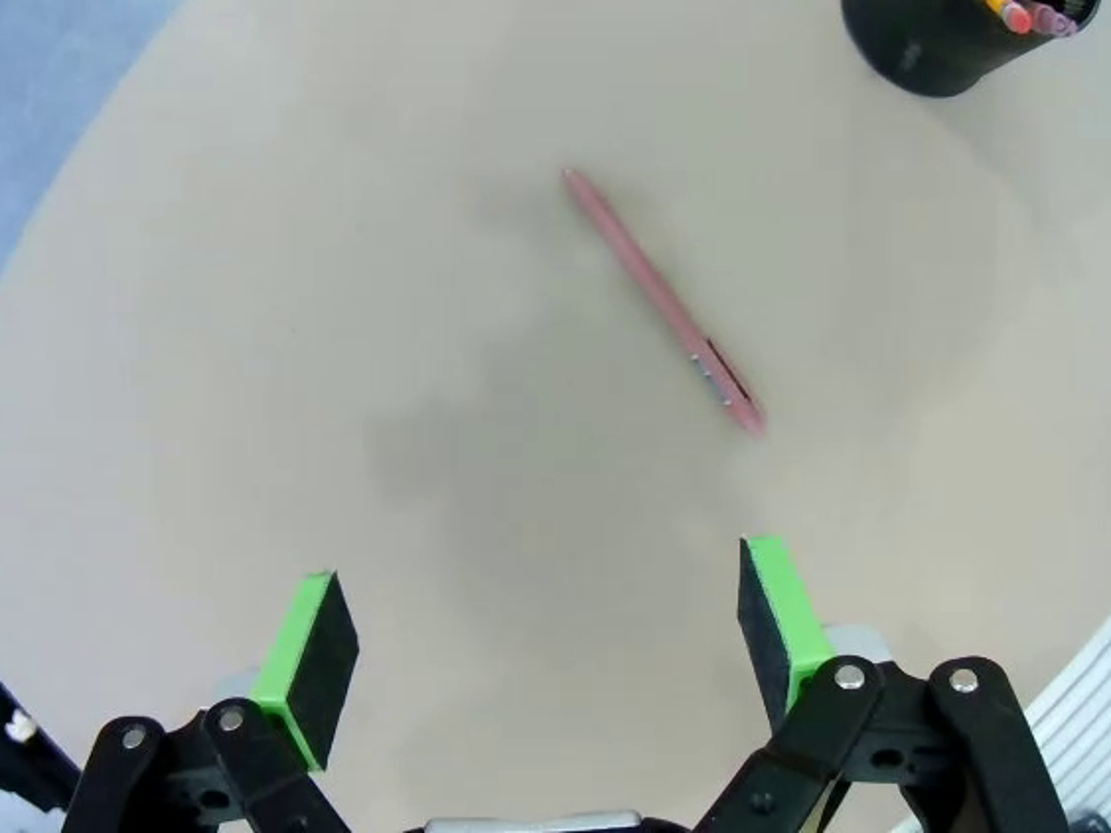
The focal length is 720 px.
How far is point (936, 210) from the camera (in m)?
0.288
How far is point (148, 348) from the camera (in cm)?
33.2
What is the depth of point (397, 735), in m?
0.341
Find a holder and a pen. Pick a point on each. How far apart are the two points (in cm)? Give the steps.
Holder: at (914, 8), depth ≈ 22.3 cm
Pen: at (666, 299), depth ≈ 30.0 cm
Gap in the image plane ≈ 14.1 cm
Depth gap = 30.0 − 22.3 = 7.7 cm
Total distance = √(gap in the image plane² + depth gap²) = √(14.1² + 7.7²) = 16.1 cm
